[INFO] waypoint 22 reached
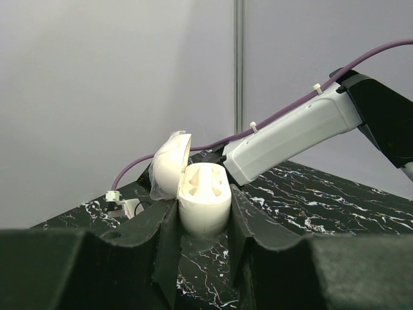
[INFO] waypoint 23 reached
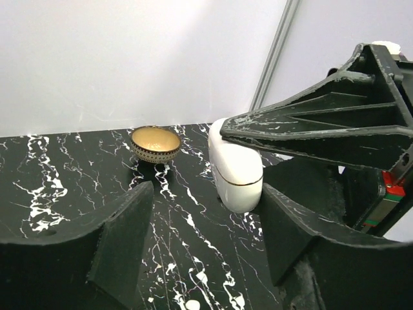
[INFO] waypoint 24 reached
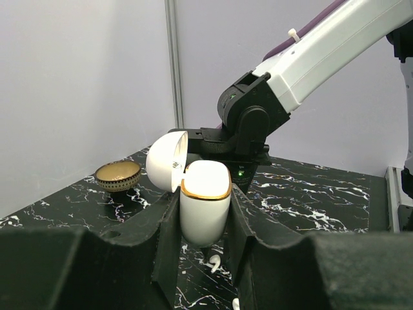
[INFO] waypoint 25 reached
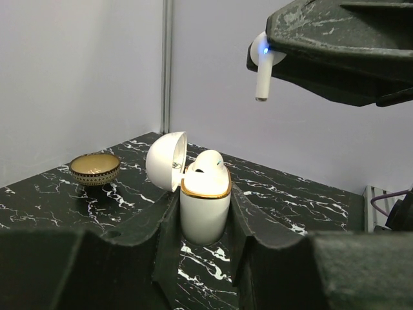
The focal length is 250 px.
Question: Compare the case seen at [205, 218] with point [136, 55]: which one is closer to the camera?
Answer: The case seen at [205, 218].

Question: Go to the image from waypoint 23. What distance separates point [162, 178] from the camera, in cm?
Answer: Approximately 53.7 centimeters.

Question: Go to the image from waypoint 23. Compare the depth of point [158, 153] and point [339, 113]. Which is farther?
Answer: Point [158, 153].

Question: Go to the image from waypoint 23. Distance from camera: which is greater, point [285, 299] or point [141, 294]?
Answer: Point [141, 294].

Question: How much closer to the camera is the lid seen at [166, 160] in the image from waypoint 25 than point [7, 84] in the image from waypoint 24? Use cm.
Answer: 41.4 centimeters.

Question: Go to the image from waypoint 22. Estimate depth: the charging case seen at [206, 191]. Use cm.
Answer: Approximately 11.1 centimeters.

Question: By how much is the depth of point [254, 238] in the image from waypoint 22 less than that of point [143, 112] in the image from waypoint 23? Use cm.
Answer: 60.7 centimeters.

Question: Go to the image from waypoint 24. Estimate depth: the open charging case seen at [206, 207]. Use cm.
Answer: Approximately 10.5 centimeters.

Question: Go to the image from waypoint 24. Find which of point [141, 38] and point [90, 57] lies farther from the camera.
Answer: Point [141, 38].

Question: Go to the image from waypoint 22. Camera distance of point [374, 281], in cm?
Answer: Approximately 3.1 centimeters.

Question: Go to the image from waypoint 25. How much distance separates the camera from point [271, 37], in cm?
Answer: Approximately 9.8 centimeters.

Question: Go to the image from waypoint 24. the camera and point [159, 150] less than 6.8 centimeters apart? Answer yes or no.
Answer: No.

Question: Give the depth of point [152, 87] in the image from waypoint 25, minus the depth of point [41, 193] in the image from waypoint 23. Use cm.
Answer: 48.6 centimeters.

